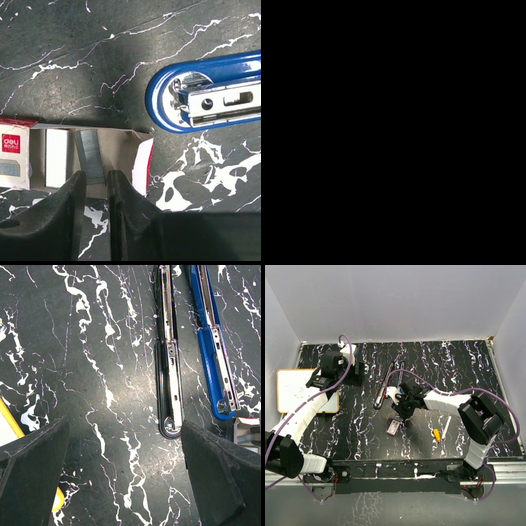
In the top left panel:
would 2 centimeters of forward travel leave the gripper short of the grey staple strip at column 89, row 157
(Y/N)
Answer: N
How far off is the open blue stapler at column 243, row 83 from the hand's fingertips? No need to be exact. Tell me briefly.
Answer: Estimated at 9 centimeters.
